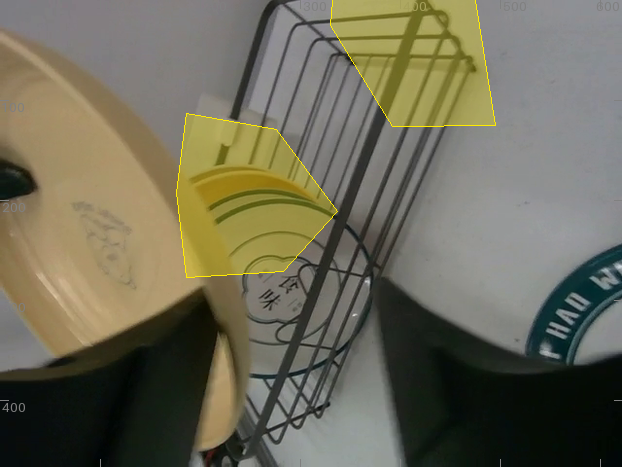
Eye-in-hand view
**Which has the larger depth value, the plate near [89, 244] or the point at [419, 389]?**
The plate near [89, 244]

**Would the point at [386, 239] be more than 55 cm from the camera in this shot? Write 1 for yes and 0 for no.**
0

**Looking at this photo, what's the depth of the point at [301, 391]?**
38.7 cm

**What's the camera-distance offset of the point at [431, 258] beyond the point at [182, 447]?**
22.9 cm

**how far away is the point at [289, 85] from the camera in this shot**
57.8 cm

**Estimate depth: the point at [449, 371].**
7.4 cm

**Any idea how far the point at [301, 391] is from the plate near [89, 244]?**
26.4 cm

